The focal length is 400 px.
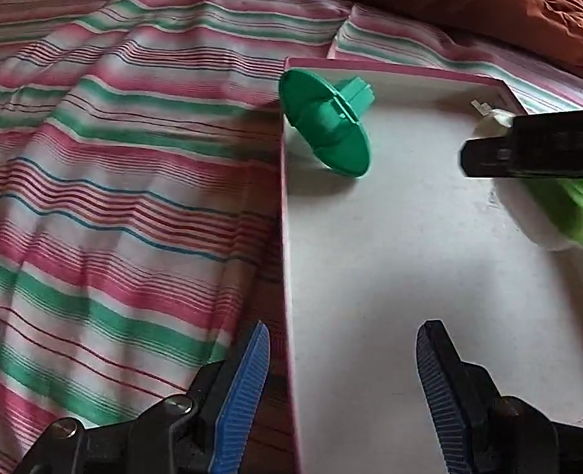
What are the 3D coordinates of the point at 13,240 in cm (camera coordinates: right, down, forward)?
(-17.6, 0.4, 20.6)

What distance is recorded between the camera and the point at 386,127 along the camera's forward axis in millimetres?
275

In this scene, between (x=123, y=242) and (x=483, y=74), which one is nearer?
(x=123, y=242)

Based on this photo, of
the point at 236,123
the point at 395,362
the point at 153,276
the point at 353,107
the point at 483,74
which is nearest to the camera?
the point at 395,362

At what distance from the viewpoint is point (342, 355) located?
0.175 meters

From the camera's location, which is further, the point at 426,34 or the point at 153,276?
the point at 426,34

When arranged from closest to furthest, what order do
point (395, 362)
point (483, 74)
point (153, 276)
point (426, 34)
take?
point (395, 362) < point (153, 276) < point (483, 74) < point (426, 34)

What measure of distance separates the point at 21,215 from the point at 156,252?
0.105 metres

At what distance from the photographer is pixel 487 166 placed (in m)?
0.162

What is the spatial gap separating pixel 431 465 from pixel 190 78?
0.323m

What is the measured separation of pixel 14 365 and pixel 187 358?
3.81 inches

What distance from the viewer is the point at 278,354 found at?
0.576 feet

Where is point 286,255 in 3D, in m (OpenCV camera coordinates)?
(-0.002, 0.008, 0.177)

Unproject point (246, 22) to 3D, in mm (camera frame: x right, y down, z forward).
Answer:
(-54, -228, 382)

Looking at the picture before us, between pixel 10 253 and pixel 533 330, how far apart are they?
30.6 centimetres

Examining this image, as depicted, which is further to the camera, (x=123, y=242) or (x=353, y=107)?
(x=353, y=107)

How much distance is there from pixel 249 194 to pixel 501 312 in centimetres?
15.7

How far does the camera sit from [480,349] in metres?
0.177

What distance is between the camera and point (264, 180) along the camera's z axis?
239 mm

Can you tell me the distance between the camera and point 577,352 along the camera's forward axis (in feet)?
0.564

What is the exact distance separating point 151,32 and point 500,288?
0.397 metres

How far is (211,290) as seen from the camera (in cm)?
19.5

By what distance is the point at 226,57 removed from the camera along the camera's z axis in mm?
326
